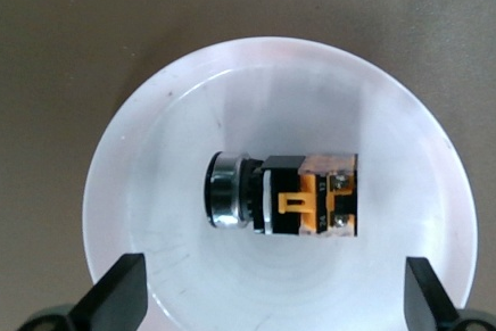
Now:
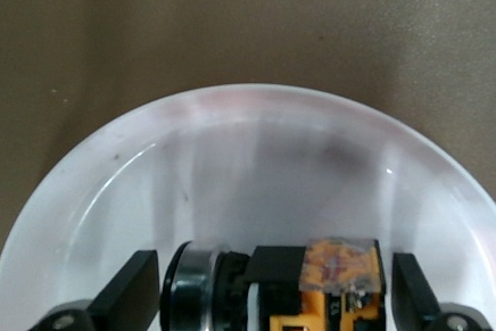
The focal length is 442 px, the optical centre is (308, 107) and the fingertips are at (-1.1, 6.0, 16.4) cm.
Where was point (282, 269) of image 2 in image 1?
[287, 163]
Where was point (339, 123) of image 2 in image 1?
[331, 67]
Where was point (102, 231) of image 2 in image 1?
[159, 149]
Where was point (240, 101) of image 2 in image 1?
[258, 52]
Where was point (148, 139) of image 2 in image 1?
[192, 80]
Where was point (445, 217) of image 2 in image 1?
[406, 136]
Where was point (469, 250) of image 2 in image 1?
[422, 161]
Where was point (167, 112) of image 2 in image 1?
[207, 60]
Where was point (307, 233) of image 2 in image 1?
[307, 149]
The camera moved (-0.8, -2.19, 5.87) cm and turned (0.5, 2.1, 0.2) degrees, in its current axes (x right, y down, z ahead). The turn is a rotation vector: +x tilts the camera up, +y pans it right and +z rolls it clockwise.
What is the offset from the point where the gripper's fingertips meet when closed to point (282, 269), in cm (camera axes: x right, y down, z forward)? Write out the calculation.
In image 1: (287, 163)
Lens distortion: small
Corrected for the turn = (287, 163) rotated by (-0.5, -2.1, -0.2) degrees = (271, 167)
Parallax in y = 167 - 269 = -102 px
Pixels from centre = 167 - 107 = 60 px
Depth = (focal length · move down - pixels from centre · move ahead) / parallax = (442 · (-2.19) - 60 · 5.87) / (-102) = (-967.98 - 352.2) / (-102) = -1320.18 / (-102) = 12.9 cm
Right of the camera = (x - centre x) · depth / focal length = (282 - 308) · 12.9 / 442 = -0.8 cm
Down from the camera = (y - centre y) · depth / focal length = (269 - 107) · 12.9 / 442 = 4.7 cm
Offset = (right, down, depth) - fingertips = (-0.8, 4.7, 12.9) - (-1.1, 6.0, 16.4) = (0.3, -1.3, -3.5) cm
Between the fingers? maybe
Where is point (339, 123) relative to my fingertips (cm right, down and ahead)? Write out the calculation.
In image 1: (331, 67)
Lens distortion: small
Corrected for the turn = (331, 67) rotated by (-0.5, -2.1, -0.2) degrees = (315, 71)
Parallax in y = 71 - 123 = -52 px
Pixels from centre = 71 - 107 = -36 px
Depth = (focal length · move down - pixels from centre · move ahead) / parallax = (442 · (-2.19) - (-36) · 5.87) / (-52) = (-967.98 - (-211.32)) / (-52) = -756.66 / (-52) = 14.6 cm
Right of the camera = (x - centre x) · depth / focal length = (339 - 308) · 14.6 / 442 = 1.0 cm
Down from the camera = (y - centre y) · depth / focal length = (123 - 107) · 14.6 / 442 = 0.5 cm
Offset = (right, down, depth) - fingertips = (1.0, 0.5, 14.6) - (-1.1, 6.0, 16.4) = (2.1, -5.5, -1.8) cm
Between the fingers? no
